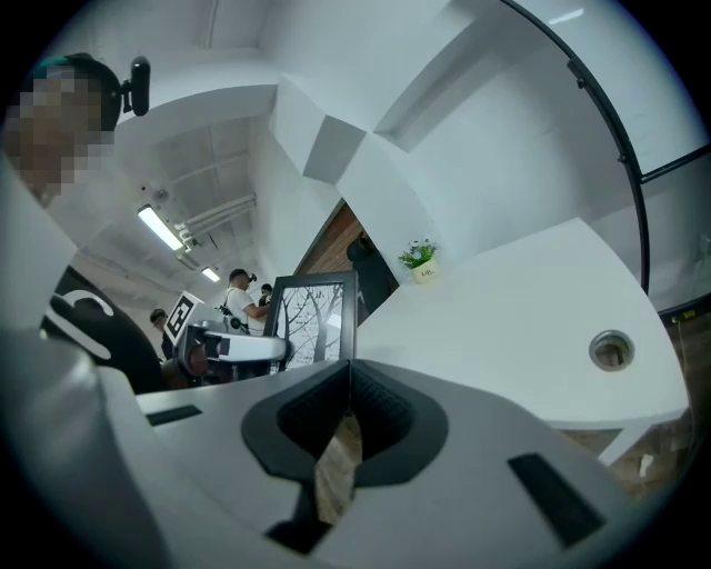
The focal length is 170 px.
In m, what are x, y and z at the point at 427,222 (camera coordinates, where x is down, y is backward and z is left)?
(-0.254, -0.692, -0.323)

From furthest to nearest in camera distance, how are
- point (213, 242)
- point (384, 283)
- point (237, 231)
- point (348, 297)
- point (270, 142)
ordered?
point (237, 231) > point (213, 242) > point (270, 142) > point (384, 283) > point (348, 297)

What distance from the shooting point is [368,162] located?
0.732 metres

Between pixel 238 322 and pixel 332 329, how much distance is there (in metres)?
0.167

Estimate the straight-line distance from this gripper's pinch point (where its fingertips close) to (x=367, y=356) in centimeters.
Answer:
40.0

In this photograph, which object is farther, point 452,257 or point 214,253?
point 214,253

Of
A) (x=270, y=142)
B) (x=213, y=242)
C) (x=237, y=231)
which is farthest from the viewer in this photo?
(x=237, y=231)

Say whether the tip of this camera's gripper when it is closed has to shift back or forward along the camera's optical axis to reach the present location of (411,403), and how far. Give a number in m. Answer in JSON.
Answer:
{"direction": "back", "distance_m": 0.053}

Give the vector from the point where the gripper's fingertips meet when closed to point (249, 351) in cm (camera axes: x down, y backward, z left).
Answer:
(2.3, -4.6, 10.4)

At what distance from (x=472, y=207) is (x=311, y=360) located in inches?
34.80

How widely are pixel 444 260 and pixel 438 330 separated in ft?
1.504

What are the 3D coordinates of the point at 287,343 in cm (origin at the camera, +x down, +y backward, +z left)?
(6.9, -16.6, 7.2)

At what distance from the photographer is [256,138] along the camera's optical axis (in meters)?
1.477

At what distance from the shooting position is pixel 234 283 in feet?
4.646

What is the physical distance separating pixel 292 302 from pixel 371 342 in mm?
400

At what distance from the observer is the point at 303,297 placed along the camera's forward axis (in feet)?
0.626

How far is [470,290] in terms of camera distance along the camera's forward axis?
424mm

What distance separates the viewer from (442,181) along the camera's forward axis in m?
0.693

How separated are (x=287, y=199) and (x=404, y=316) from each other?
177.0 centimetres

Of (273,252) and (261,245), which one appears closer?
(273,252)

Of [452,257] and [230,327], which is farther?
[452,257]

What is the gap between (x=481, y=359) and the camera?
22.6 cm

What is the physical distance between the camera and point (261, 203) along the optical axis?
2.349 meters

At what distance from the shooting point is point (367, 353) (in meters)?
0.475

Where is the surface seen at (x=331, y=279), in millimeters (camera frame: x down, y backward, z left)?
(0, -193, 27)

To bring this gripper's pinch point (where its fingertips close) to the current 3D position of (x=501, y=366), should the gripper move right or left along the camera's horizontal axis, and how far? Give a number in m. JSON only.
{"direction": "right", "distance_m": 0.229}

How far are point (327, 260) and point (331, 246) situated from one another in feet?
0.949
